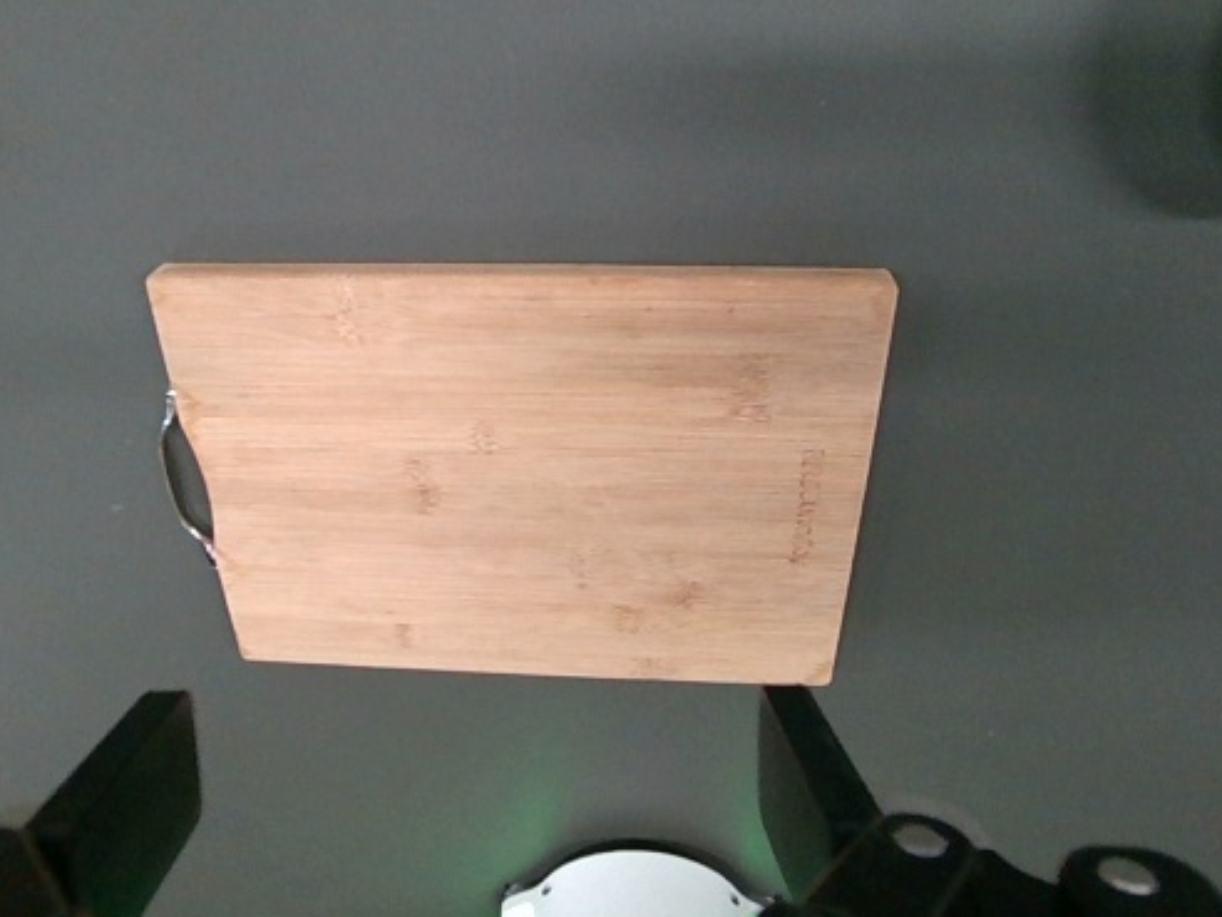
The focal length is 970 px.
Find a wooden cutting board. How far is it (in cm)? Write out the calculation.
Position in the image: (592, 473)
Opposite edges: (202, 468), (865, 477)
Span in the image = sqrt((865 - 202)^2 + (477 - 468)^2) = 663 px
Real span: about 32.4 cm
Distance from the camera = focal length * real span / span in the image = 970 * 32.4 / 663 = 47.4 cm
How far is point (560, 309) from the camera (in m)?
0.422
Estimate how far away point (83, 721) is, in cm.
60.6
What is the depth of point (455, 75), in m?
0.390
